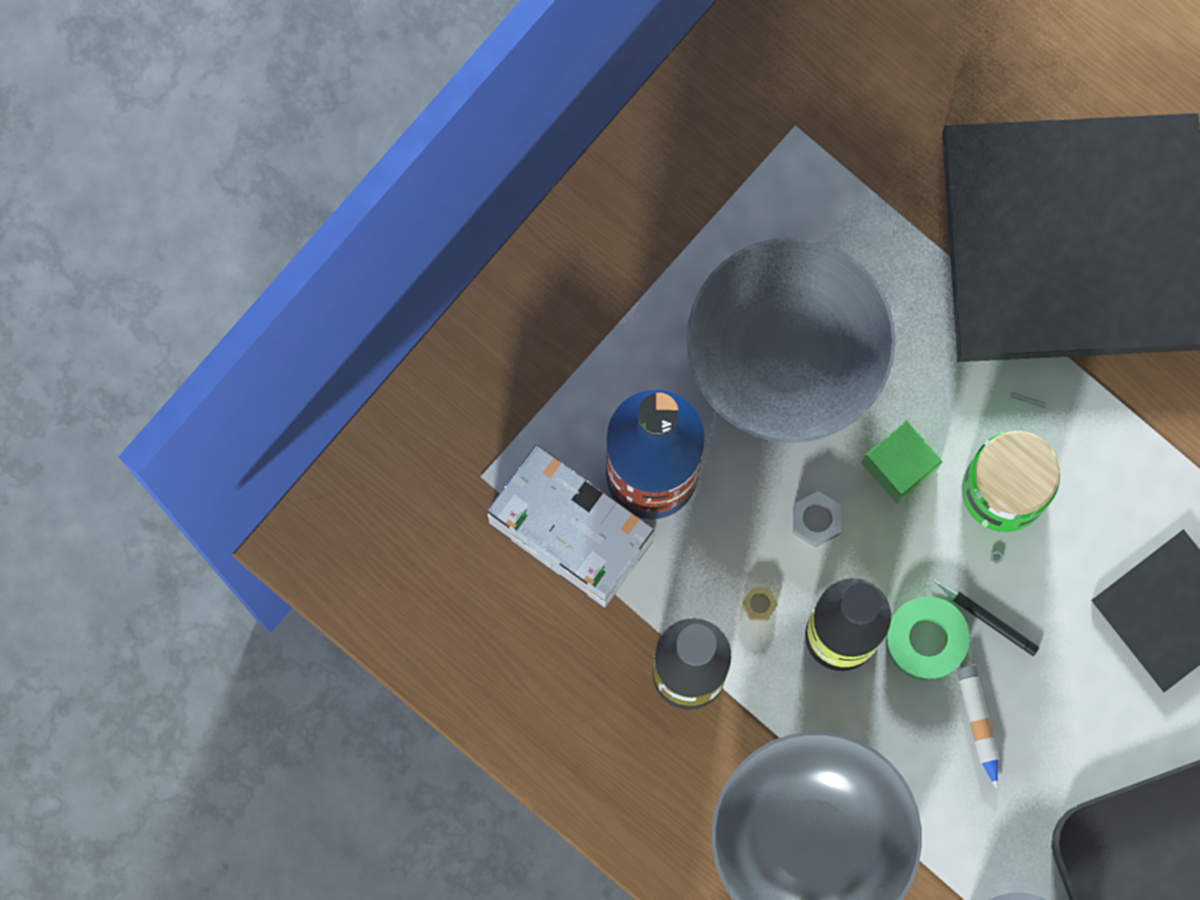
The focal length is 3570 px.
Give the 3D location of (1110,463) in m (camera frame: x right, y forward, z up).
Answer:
(0.423, 2.956, -0.011)

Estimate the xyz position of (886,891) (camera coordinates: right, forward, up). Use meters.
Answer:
(0.230, 2.868, -0.355)

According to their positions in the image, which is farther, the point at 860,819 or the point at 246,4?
the point at 246,4

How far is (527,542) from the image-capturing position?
287.9 cm

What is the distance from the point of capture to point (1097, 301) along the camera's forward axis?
2.949 metres

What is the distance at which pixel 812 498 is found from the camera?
2.930 metres

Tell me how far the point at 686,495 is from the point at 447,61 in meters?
1.055

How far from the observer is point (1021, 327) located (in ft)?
9.665

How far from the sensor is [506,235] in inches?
127.35

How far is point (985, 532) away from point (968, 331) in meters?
0.166

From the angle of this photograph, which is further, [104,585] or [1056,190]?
[104,585]

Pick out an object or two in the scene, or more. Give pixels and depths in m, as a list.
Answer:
- bowl [816, 823]: 2.905 m
- bottle [691, 663]: 2.702 m

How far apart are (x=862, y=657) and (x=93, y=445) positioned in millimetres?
1190

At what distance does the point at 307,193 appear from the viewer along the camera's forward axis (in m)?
3.793

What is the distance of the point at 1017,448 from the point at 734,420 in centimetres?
23.2

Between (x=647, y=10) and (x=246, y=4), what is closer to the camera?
(x=647, y=10)

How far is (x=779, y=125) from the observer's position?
9.853ft

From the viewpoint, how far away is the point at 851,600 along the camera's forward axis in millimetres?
2705
